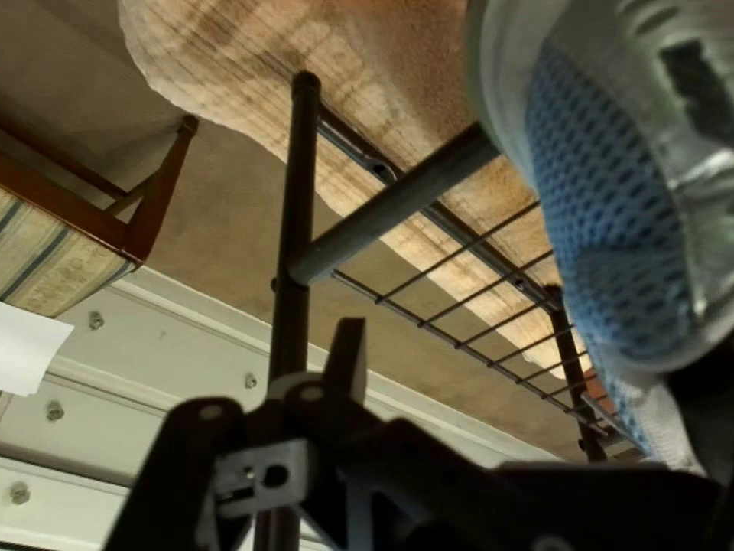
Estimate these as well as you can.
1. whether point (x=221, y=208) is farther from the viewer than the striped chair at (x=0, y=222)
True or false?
True
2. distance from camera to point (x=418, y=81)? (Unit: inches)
13.8 in
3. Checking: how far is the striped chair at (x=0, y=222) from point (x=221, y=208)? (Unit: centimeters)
59.4 cm
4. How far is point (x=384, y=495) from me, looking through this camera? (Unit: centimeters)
9.0 cm
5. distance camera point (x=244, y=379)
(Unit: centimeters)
168.4 cm
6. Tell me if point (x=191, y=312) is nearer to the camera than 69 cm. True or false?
False
